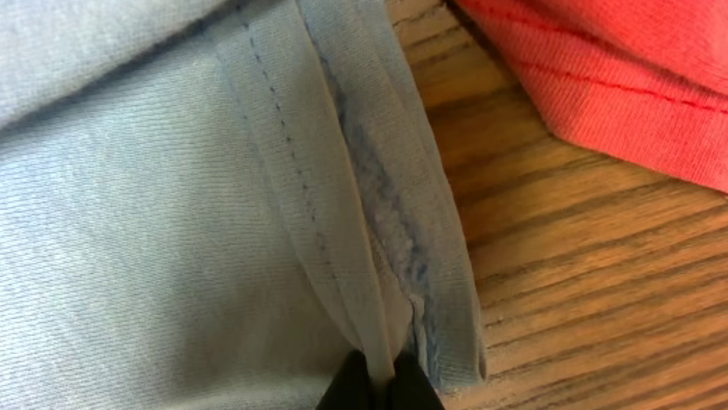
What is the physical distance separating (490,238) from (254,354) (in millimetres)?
54

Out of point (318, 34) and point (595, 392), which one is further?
point (595, 392)

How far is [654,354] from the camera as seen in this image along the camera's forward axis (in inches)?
3.87

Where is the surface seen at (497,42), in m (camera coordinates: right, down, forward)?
(0.023, -0.027, 0.076)

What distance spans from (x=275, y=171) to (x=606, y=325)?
3.04 inches

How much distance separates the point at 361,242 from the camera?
0.09m

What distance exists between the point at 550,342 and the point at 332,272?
5.0cm

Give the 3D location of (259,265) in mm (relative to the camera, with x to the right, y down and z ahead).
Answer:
(-20, 12, 90)

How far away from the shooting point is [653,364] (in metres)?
0.10

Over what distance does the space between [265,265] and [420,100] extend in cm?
4.3

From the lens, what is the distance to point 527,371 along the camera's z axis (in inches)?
3.87

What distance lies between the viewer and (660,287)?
0.09m

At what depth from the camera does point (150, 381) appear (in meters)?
0.10

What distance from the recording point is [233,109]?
0.08 m

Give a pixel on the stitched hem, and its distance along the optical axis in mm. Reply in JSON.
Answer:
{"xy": [384, 241], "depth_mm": 88}

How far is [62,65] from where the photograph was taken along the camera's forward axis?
0.08 meters
